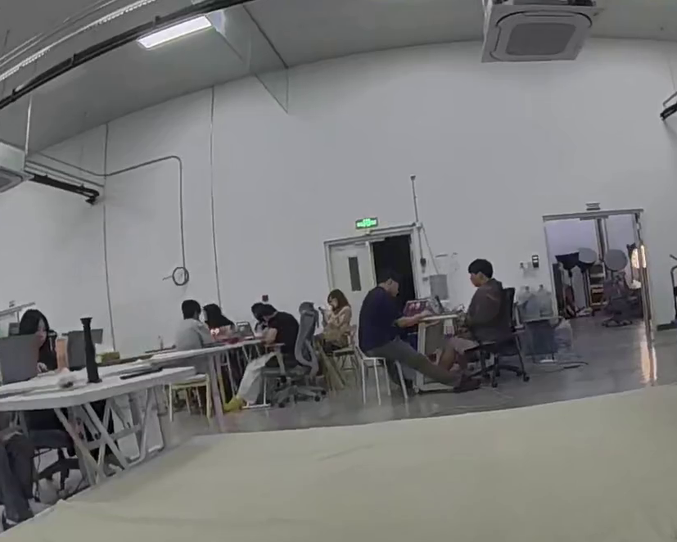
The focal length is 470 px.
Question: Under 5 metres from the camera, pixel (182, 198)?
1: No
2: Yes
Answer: 1

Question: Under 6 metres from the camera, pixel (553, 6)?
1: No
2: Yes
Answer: 2

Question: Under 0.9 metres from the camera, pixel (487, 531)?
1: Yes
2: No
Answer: 1

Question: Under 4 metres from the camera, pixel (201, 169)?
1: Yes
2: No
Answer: 2

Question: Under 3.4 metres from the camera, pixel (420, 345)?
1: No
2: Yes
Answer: 1

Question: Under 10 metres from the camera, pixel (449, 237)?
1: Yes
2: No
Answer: 1

